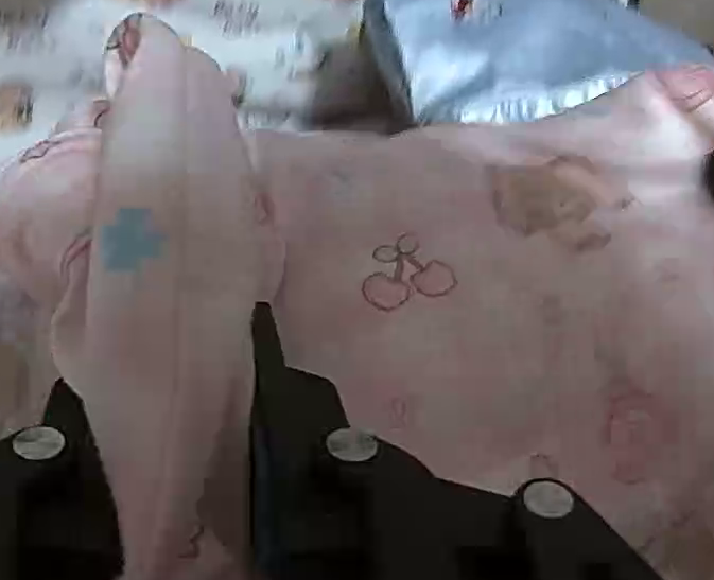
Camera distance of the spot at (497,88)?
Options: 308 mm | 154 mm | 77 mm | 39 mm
308 mm
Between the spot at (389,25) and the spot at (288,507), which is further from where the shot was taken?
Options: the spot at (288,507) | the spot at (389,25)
the spot at (389,25)
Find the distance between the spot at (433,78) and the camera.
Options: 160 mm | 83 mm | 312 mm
312 mm
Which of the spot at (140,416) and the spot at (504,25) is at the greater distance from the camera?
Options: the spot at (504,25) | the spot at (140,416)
the spot at (504,25)
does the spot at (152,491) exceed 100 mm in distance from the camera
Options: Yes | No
No
